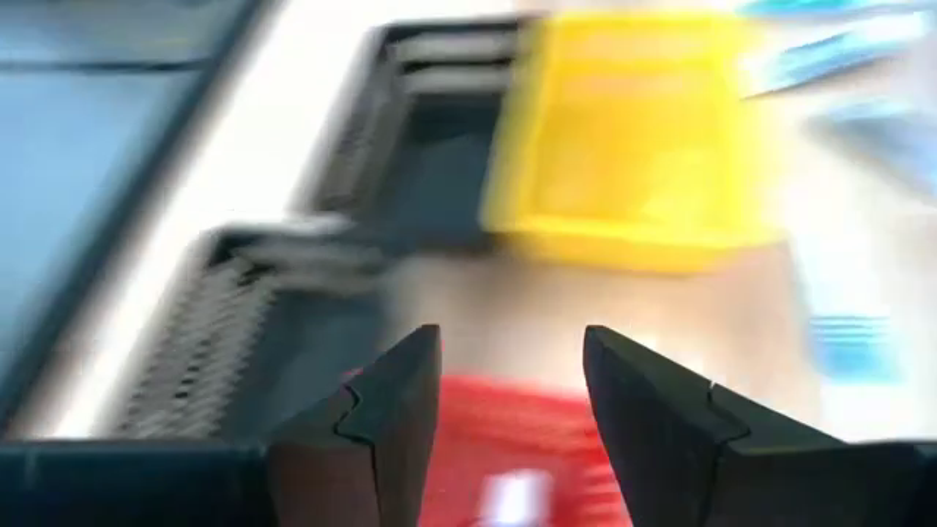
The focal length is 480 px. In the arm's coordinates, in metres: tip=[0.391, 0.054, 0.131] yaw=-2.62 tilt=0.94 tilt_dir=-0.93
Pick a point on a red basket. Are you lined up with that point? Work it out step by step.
Red basket: at (527, 438)
Where the gripper would land if lowered straight down: (539, 463)
Gap right in the image: about -0.004 m
Gap up in the image: about 0.008 m
Image right, in the arm's axes = (cos(yaw), sin(yaw)) = (cos(-2.62), sin(-2.62)) = (-0.867, -0.498)
Image up, in the arm's axes = (-sin(yaw), cos(yaw)) = (0.498, -0.867)
Move = gap right * image right + gap up * image up = -0.004 * (-0.867, -0.498) + 0.008 * (0.498, -0.867) = (0.007, -0.005) m
Goal = tip + move = (0.391, 0.054) + (0.007, -0.005) = (0.398, 0.049) m
Length of the move = sqrt(0.007^2 + (-0.005)^2) = 0.009 m
Lined up (within 0.02 m)? 0.009 < 0.02, so yes
